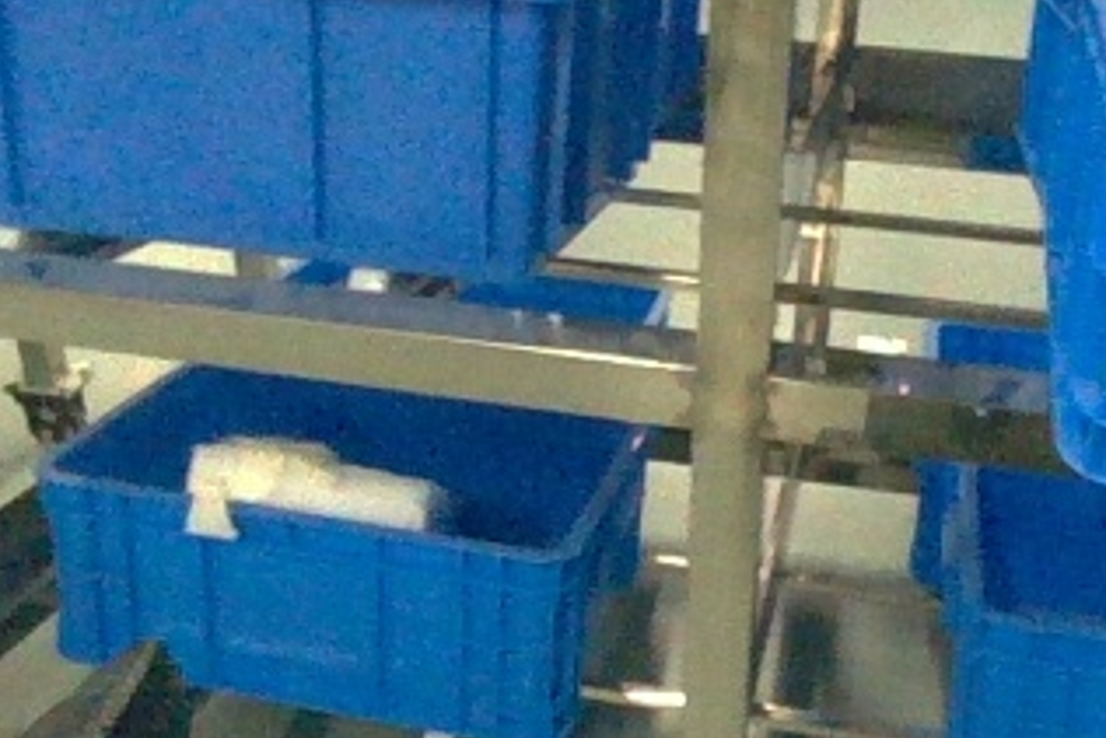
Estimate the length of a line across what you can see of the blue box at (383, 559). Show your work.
True size: about 41.1 cm
Endpoints: (51, 513), (599, 589)
Size in the image = sqrt((599 - 51)^2 + (589 - 513)^2) = 553 px
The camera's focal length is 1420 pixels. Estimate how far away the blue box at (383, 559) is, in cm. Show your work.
Depth = focal length * true size / size in the image = 1420 * 41.1 / 553 = 105.5 cm
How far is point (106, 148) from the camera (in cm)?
80.7
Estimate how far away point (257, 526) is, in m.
1.01
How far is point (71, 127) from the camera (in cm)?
80.8
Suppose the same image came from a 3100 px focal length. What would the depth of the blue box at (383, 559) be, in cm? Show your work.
Depth = focal length * true size / size in the image = 3100 * 41.1 / 553 = 230.4 cm
